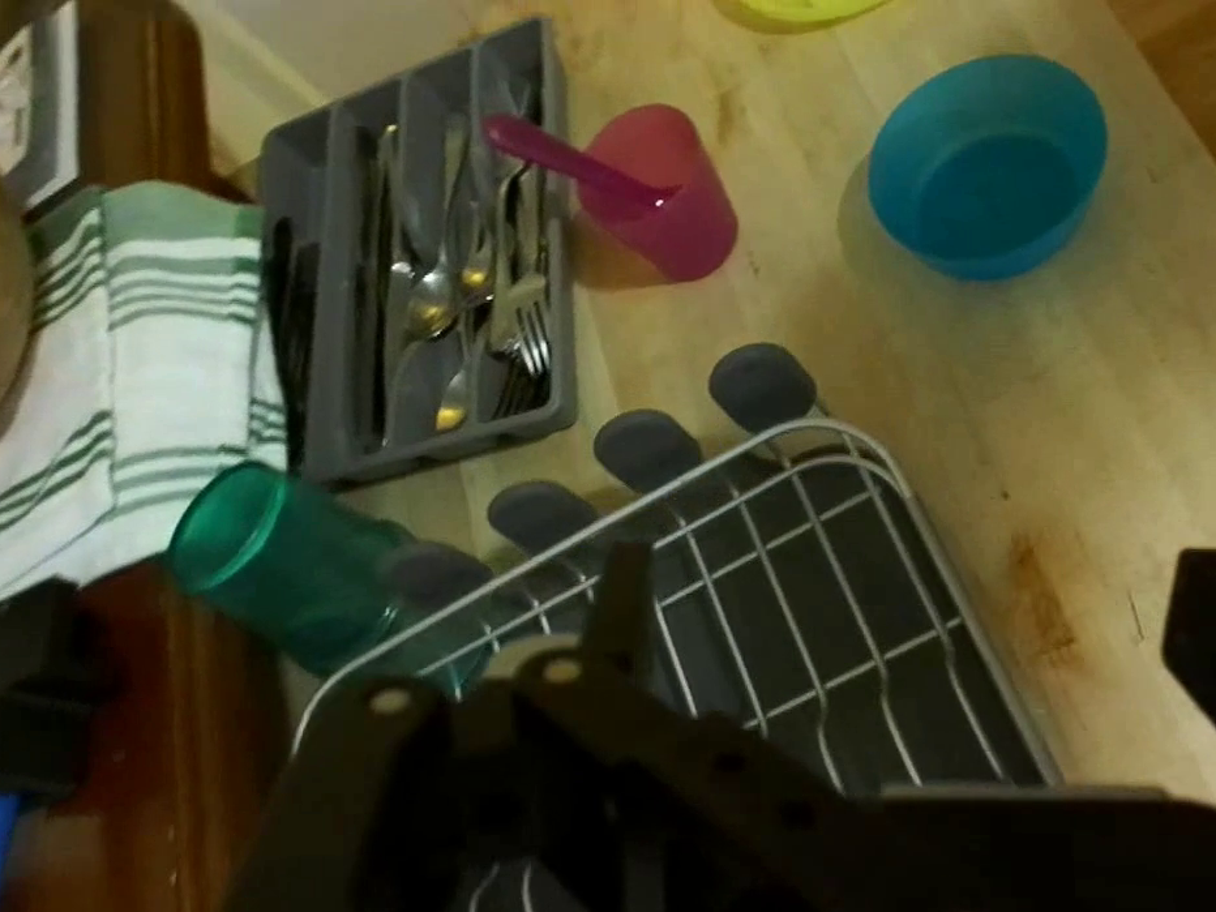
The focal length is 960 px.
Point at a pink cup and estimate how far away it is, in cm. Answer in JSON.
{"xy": [686, 248], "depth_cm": 56.0}
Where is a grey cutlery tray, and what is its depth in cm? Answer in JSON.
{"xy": [445, 449], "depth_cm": 58.0}
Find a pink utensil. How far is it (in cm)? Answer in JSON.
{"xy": [556, 155], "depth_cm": 52.8}
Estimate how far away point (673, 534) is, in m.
0.48
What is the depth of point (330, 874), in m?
0.08
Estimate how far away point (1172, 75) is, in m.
1.50
